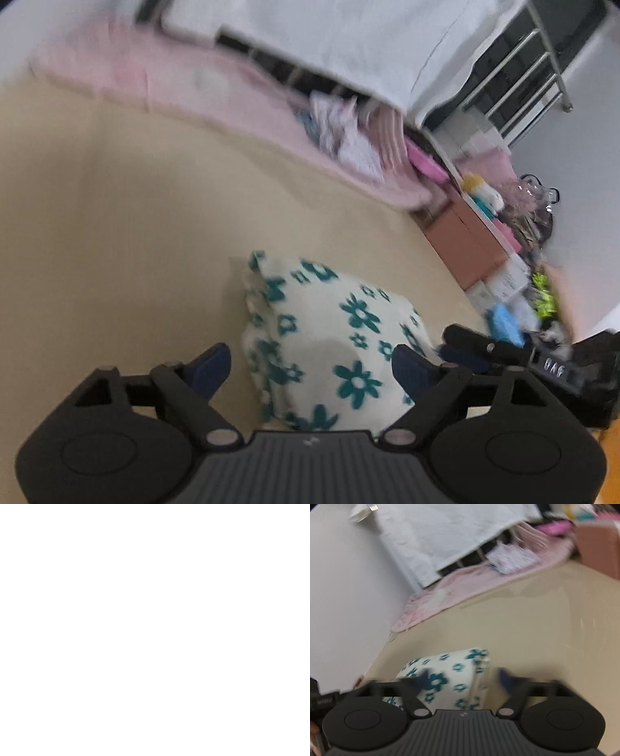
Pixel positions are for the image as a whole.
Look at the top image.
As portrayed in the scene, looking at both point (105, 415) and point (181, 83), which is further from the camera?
point (181, 83)

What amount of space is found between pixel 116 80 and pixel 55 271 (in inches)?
13.87

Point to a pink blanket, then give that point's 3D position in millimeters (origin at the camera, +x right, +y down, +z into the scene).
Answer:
[190, 81], at (-203, -297, 430)

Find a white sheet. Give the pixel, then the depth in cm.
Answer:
(353, 36), 58.6 cm

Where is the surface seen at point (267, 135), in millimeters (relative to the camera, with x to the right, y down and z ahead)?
(-74, -207, 501)

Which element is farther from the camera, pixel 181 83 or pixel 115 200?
pixel 181 83

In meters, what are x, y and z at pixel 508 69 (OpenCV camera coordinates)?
(0.716, -0.685, 0.769)

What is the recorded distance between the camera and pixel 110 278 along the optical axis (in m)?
0.173

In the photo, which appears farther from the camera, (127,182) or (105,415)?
(127,182)

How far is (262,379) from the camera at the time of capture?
0.178m

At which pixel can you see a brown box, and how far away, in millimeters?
(463, 239), 615 millimeters

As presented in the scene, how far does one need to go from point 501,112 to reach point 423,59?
1.727 feet

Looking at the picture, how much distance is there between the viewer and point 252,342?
0.639 feet

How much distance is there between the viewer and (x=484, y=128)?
75.9 cm

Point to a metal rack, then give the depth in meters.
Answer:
[521, 84], 0.823 meters

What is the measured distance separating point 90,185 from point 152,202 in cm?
6.4

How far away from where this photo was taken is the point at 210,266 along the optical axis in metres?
0.236

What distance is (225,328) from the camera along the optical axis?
8.00 inches

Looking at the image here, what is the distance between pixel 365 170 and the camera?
0.639 m

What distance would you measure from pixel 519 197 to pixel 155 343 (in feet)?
2.701

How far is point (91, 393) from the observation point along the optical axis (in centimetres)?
6.5
